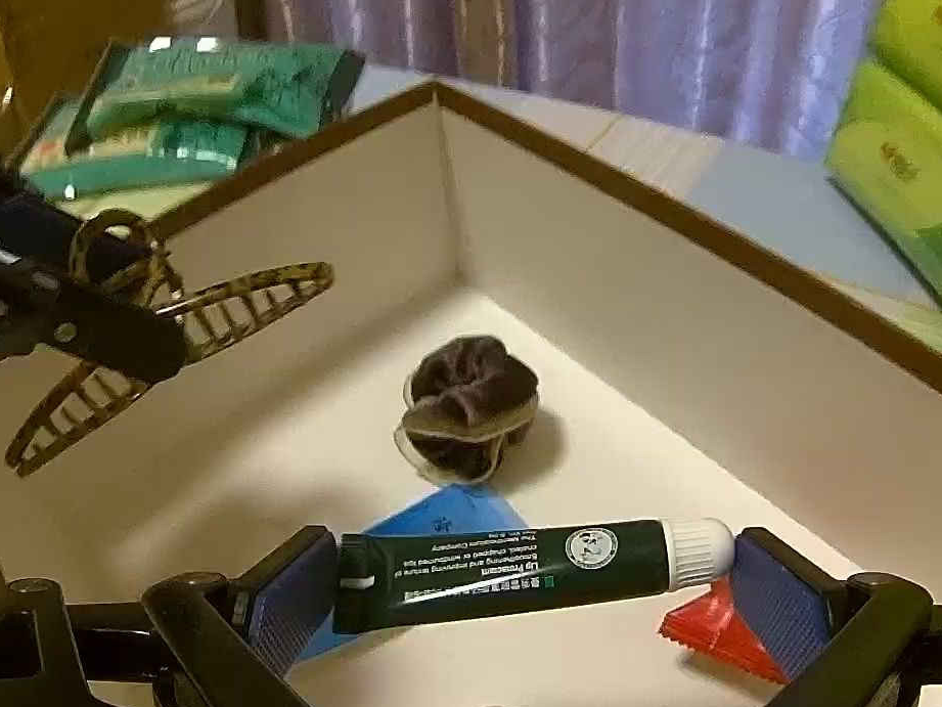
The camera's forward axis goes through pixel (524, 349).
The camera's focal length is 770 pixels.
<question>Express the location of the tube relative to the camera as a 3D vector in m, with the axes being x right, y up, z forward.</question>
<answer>-0.025, -0.039, 0.129</answer>
